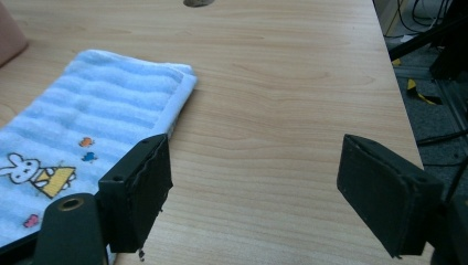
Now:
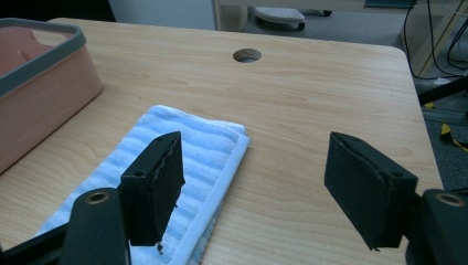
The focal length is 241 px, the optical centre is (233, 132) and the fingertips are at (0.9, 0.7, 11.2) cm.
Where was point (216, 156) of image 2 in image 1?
[156, 97]
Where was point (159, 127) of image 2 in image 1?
[90, 74]
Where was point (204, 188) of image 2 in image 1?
[141, 132]
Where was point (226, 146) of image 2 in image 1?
[168, 86]
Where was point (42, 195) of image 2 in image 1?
out of view
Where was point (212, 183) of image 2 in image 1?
[150, 126]
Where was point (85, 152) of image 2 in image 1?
[2, 113]
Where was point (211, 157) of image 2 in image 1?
[150, 99]
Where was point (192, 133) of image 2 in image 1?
[129, 77]
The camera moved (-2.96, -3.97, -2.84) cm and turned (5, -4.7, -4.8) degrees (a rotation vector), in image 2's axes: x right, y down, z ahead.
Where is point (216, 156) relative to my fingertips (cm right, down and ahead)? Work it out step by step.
Match in image 1: (156, 97)
Lens distortion: small
Corrected for the turn = (156, 97) rotated by (-5, 4.7, 4.8) degrees = (180, 113)
Shift in y = 113 - 156 = -43 px
Pixels from centre = 113 - 132 = -19 px
Depth = (focal length * move down - pixels from centre * move ahead) / shift = (241 * (-3.97) - (-19) * (-2.84)) / (-43) = (-956.77 - 53.96) / (-43) = -1010.73 / (-43) = 23.5 cm
Right of the camera = (x - centre x) * depth / focal length = (216 - 233) * 23.5 / 241 = -1.7 cm
Down from the camera = (y - centre y) * depth / focal length = (156 - 132) * 23.5 / 241 = 2.3 cm
Offset = (right, down, depth) - fingertips = (-1.7, 2.3, 23.5) - (0.9, 0.7, 11.2) = (-2.6, 1.6, 12.3) cm
Between the fingers? no
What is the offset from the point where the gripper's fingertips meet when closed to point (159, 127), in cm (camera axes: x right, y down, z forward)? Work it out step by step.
Match in image 1: (90, 74)
Lens distortion: small
Corrected for the turn = (90, 74) rotated by (-5, 4.7, 4.8) degrees = (122, 88)
Shift in y = 88 - 127 = -39 px
Pixels from centre = 88 - 132 = -44 px
Depth = (focal length * move down - pixels from centre * move ahead) / shift = (241 * (-3.97) - (-44) * (-2.84)) / (-39) = (-956.77 - 124.96) / (-39) = -1081.73 / (-39) = 27.7 cm
Right of the camera = (x - centre x) * depth / focal length = (159 - 233) * 27.7 / 241 = -8.5 cm
Down from the camera = (y - centre y) * depth / focal length = (127 - 132) * 27.7 / 241 = -0.6 cm
Offset = (right, down, depth) - fingertips = (-8.5, -0.6, 27.7) - (0.9, 0.7, 11.2) = (-9.4, -1.3, 16.5) cm
Between the fingers? no
